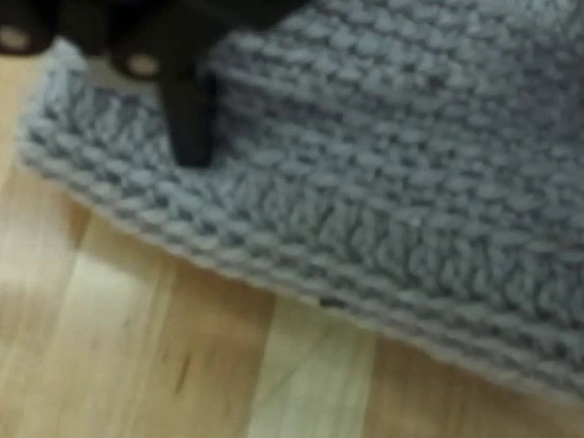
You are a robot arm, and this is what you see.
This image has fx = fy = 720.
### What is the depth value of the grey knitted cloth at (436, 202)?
6.0 inches

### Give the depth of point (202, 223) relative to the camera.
5.9 inches

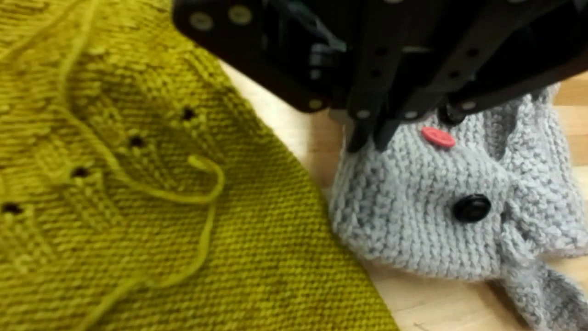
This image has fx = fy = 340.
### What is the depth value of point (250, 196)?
6.0 inches

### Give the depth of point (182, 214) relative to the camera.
5.4 inches

